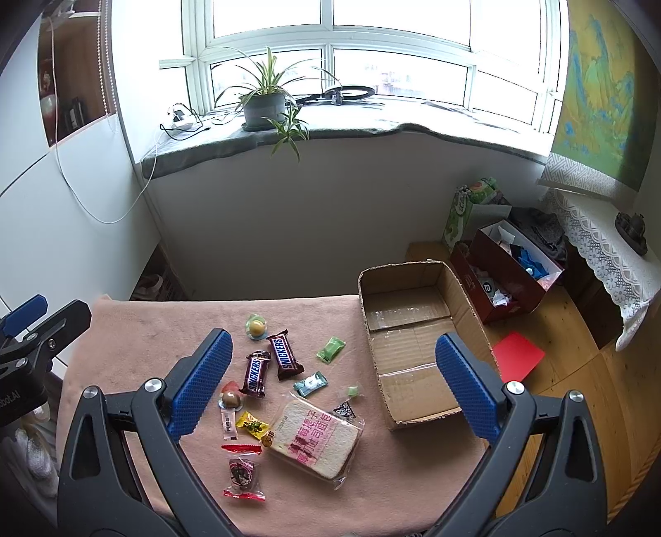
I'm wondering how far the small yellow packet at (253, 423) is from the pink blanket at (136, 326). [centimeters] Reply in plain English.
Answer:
Around 33.1 centimeters, point to point.
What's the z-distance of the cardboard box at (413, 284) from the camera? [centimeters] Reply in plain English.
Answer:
47.1 centimeters or so.
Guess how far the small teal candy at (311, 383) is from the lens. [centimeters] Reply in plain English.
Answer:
34.9 centimeters or so.
